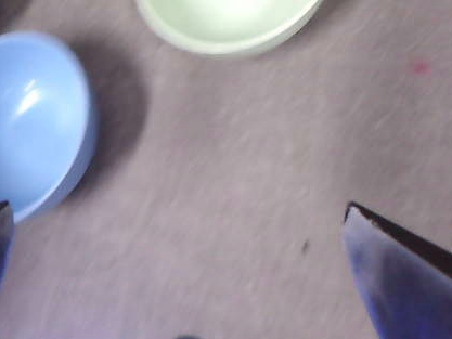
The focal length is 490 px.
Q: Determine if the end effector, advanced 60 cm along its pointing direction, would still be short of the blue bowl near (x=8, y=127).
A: No
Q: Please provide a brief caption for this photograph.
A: Two pastel bowls on a greyish surface
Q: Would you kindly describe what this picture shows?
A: The picture shows a slightly blurred view of a greyish, fabric-like surface with a light blue bowl at the left, a pale green bowl at the top, and parts of what appear to be gripper fingers at the lower left and right edges.
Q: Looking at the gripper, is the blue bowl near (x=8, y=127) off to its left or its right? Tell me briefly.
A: Measured against the claw, the blue bowl near (x=8, y=127) lies left.
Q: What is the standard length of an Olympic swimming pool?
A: An Olympic swimming pool is 50 metres long.
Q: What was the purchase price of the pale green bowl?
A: The purchase price cannot be determined from the photograph.
